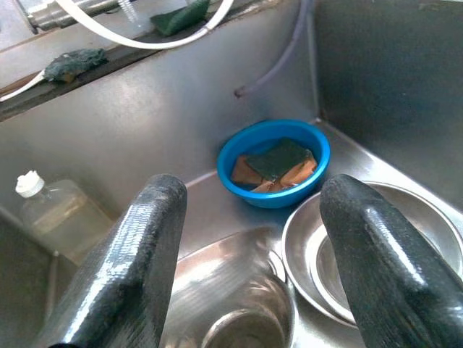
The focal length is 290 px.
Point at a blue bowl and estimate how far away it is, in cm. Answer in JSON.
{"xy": [259, 137], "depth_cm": 45.4}
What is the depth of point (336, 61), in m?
0.392
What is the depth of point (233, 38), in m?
0.379
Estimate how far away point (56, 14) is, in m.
0.303
